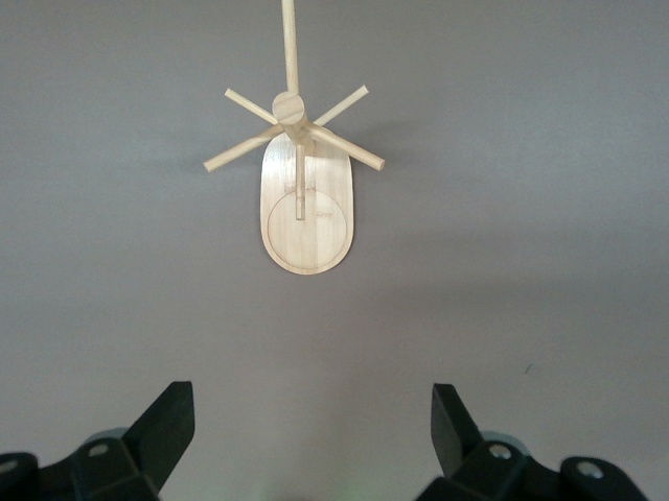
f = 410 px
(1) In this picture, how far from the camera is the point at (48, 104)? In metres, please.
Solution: 0.576m
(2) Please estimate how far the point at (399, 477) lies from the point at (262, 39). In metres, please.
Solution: 0.726m
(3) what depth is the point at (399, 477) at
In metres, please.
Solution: 0.684m
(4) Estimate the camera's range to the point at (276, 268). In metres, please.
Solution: 0.621m
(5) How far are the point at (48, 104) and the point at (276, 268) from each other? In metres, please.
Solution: 0.402m
